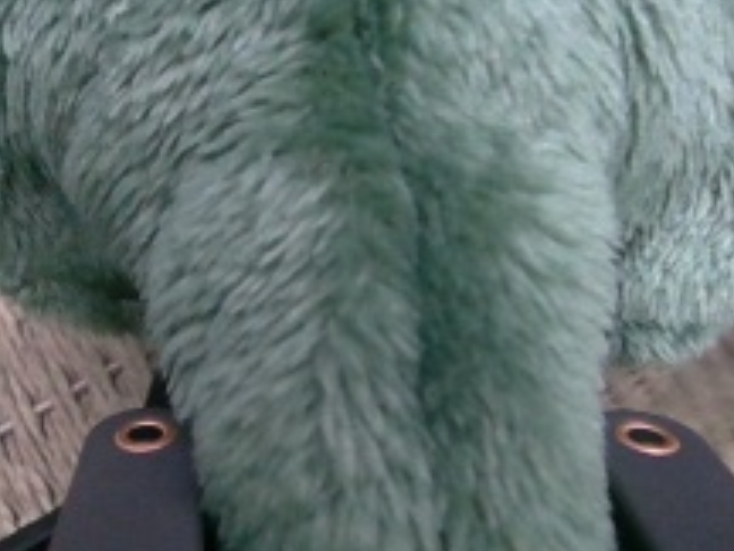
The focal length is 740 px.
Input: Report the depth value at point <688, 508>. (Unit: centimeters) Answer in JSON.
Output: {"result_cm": 7.0}
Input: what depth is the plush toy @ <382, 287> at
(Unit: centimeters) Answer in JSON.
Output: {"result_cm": 6.3}
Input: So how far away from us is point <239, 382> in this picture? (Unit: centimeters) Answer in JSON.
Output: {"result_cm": 6.5}
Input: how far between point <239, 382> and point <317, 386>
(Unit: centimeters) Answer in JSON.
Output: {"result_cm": 0.7}
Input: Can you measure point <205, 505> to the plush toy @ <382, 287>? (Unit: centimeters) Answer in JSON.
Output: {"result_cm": 2.7}
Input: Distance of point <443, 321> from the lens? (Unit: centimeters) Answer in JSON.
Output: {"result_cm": 6.3}
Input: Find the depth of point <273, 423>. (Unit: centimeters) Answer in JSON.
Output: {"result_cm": 6.4}
